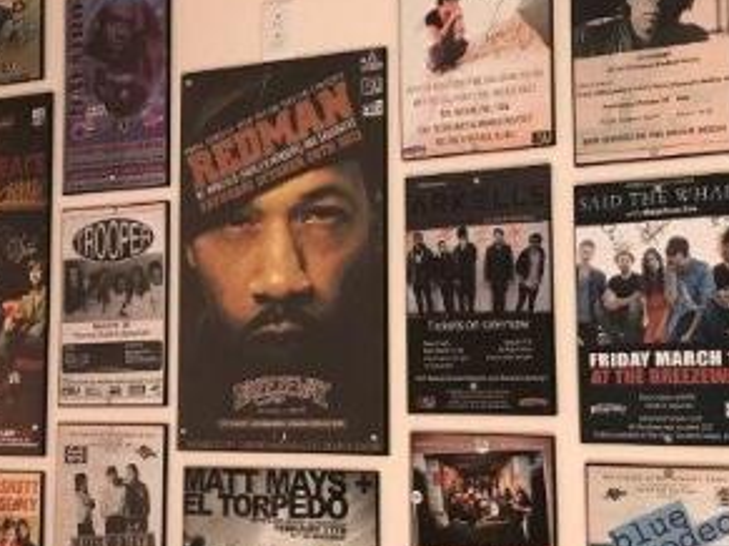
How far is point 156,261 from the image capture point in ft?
9.26

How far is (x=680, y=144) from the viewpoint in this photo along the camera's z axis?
2.29 m

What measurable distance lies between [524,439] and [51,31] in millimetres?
1558

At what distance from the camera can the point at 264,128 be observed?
2719mm

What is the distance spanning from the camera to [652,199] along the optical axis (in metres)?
2.32

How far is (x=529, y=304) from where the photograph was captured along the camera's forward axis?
7.91 ft

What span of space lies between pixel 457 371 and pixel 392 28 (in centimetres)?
74

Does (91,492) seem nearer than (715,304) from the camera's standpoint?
No

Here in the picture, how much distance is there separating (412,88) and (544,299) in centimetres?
53

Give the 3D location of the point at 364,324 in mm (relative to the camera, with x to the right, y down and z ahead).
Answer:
(0, 107, 2570)

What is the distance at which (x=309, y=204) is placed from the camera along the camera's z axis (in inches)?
105

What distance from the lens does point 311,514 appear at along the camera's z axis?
259 centimetres

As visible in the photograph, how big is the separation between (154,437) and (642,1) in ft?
4.65

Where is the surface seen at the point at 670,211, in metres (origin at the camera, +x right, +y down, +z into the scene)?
(0.57, -0.12, 2.30)

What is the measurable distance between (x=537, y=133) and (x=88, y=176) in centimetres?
112

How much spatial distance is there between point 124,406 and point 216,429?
0.26 metres

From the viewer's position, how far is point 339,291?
2603mm

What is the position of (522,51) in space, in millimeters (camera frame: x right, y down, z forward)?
(317, -446, 2458)

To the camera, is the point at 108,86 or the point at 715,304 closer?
the point at 715,304

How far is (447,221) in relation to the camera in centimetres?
250
